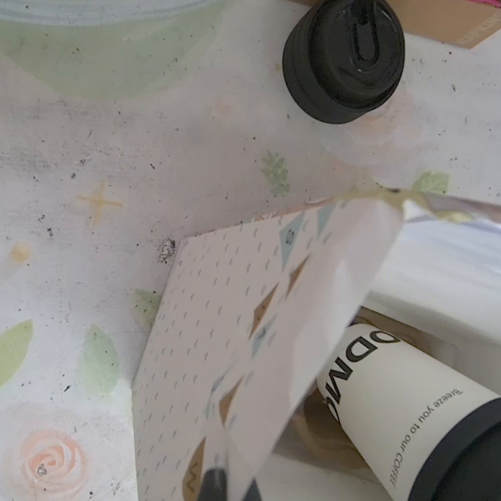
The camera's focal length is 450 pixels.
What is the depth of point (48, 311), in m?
0.31
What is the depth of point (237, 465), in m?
0.09
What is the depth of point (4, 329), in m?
0.31
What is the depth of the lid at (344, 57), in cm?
32.4
